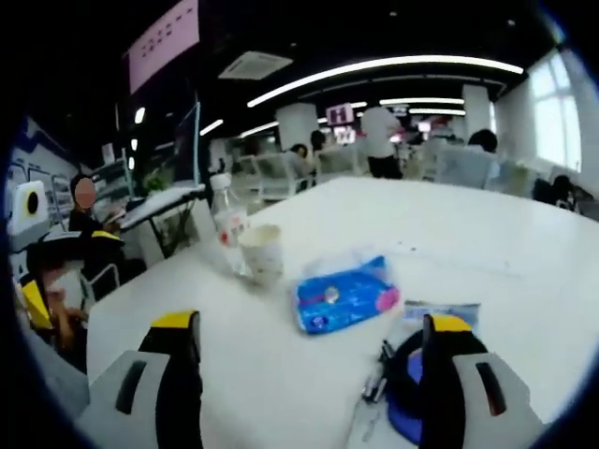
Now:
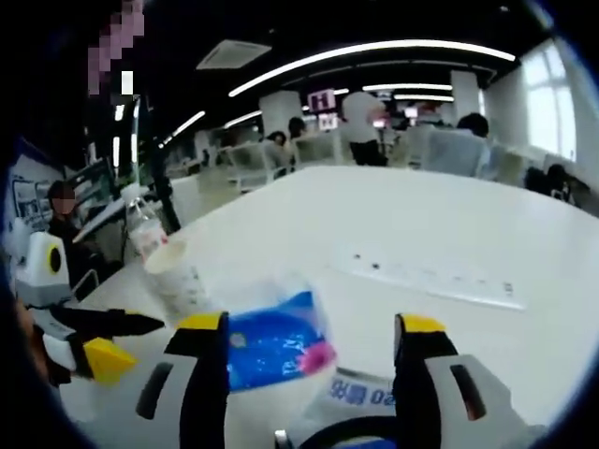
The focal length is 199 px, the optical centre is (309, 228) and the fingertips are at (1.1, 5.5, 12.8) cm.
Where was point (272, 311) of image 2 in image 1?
[356, 270]
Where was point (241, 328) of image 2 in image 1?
[335, 283]
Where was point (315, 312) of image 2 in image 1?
[386, 270]
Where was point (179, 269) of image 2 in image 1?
[275, 244]
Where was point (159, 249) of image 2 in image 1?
[246, 231]
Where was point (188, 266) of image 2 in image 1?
[281, 243]
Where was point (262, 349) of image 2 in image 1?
[353, 295]
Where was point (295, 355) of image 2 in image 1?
[373, 300]
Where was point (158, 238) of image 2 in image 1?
[244, 223]
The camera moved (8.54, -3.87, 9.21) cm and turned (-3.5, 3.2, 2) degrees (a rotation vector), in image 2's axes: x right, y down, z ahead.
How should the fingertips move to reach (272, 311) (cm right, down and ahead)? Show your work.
In image 1: (356, 270)
Lens distortion: too large to triangulate
Estimated depth: about 17.2 cm
Right of the camera: about -3.4 cm
Down from the camera: about 7.8 cm
Offset = (right, down, depth) - fingertips = (-3.4, 7.8, 17.2) - (1.1, 5.5, 12.8) = (-4.5, 2.3, 4.4) cm
Between the fingers? no
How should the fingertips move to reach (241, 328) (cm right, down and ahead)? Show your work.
In image 1: (335, 283)
Lens distortion: too large to triangulate
Estimated depth: about 16.2 cm
Right of the camera: about -6.3 cm
Down from the camera: about 9.5 cm
Offset = (right, down, depth) - fingertips = (-6.3, 9.5, 16.2) - (1.1, 5.5, 12.8) = (-7.4, 4.0, 3.4) cm
Between the fingers? no
